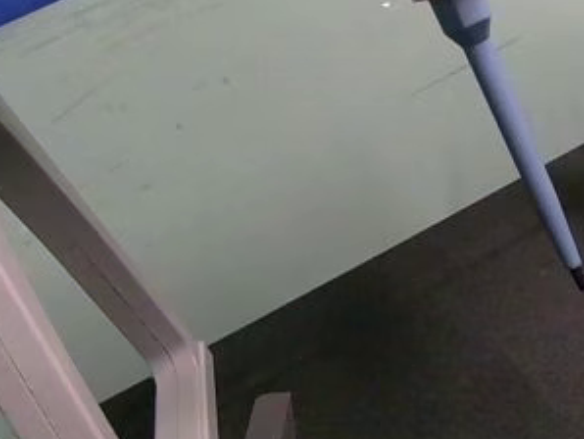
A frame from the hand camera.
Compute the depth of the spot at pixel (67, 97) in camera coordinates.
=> 66.2 centimeters
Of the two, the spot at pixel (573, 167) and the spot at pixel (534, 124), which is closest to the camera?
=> The spot at pixel (573, 167)
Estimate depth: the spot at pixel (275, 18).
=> 66.4 centimeters
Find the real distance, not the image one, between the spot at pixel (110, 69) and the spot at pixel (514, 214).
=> 38.9 centimeters
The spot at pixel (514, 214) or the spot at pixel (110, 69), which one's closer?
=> The spot at pixel (514, 214)
